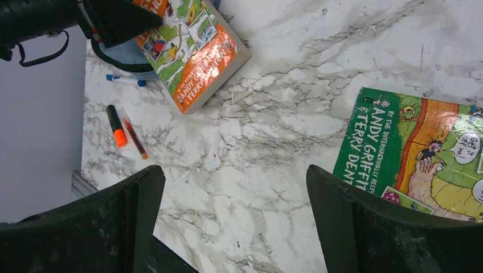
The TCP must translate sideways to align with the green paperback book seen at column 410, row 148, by 15.0 cm right.
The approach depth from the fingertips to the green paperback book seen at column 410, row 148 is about 4.7 cm.
